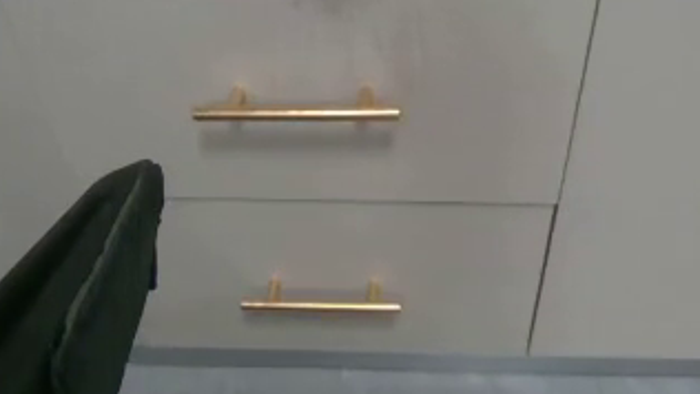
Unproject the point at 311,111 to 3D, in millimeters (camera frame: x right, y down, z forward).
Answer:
(-26, -60, 515)

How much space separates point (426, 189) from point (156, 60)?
224mm

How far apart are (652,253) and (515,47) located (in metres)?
0.247

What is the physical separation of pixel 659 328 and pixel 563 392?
165mm

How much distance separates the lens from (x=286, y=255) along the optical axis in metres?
0.647

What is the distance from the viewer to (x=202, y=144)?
566mm

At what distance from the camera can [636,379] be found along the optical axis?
0.822m

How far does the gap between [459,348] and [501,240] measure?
0.163m

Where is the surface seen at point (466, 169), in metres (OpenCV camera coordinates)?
(0.091, -0.021, 0.562)

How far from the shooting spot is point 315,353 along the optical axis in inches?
32.18

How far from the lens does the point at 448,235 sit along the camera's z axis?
61.4 centimetres

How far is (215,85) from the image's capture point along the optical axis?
52.7 centimetres

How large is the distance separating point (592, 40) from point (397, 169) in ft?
0.572

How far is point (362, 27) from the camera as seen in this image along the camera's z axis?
0.483 metres

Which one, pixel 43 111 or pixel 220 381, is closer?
pixel 43 111

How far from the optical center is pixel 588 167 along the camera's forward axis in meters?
0.552

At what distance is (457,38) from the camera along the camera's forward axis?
0.484 meters

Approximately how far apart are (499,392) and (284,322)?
0.883 ft

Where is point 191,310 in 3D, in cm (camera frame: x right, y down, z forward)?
(-15.3, 11.1, 71.6)

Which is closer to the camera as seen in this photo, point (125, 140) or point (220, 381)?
point (125, 140)
